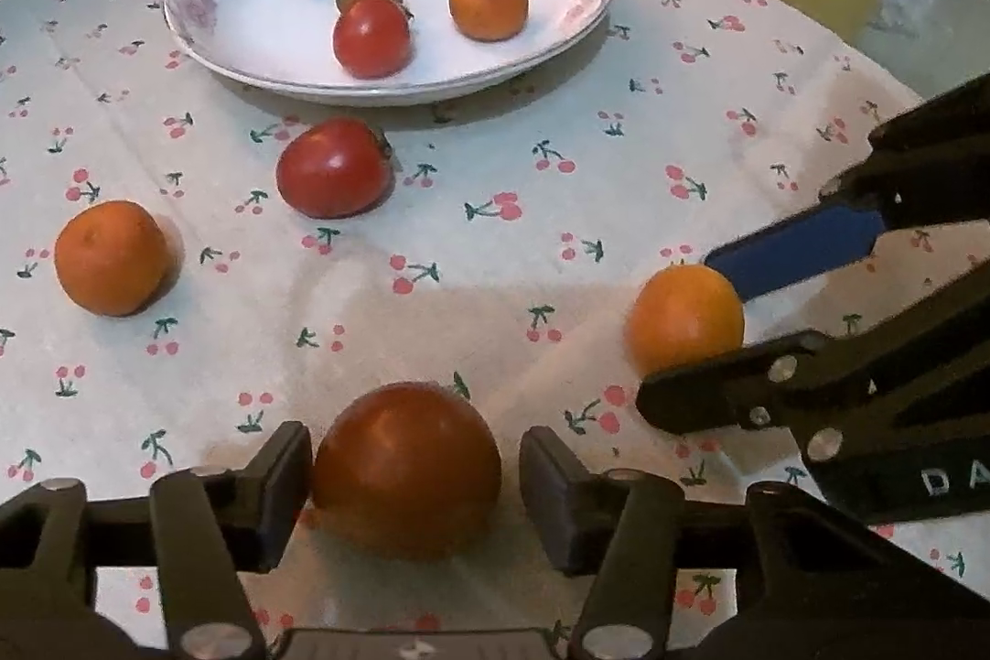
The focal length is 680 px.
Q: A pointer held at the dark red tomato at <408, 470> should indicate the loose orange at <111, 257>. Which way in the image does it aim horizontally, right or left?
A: Left
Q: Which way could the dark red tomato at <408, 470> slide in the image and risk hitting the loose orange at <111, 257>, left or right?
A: Left
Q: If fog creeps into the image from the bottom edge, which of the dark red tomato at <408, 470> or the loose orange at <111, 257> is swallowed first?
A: The dark red tomato
